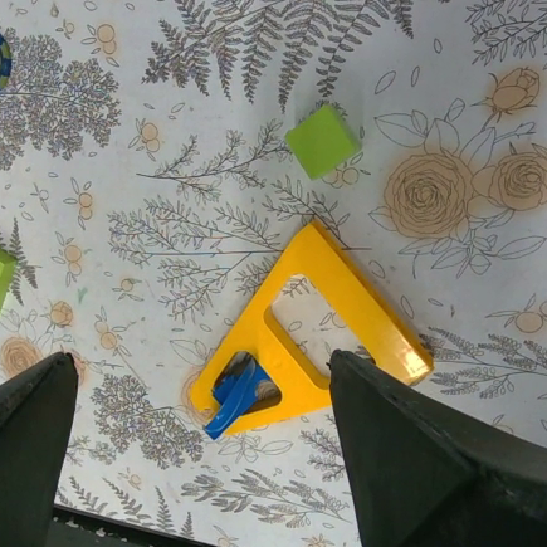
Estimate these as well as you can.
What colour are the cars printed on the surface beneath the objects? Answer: The surface is printed with flowers and leaves, not cars.
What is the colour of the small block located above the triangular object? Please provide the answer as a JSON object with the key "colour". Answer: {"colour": "green"}
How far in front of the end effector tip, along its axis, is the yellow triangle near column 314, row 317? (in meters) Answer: 0.101
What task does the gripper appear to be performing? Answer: The gripper appears to be approaching the triangular object, possibly in order to pick it up.
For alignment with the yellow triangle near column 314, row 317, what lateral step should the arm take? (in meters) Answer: 0.061 to the right
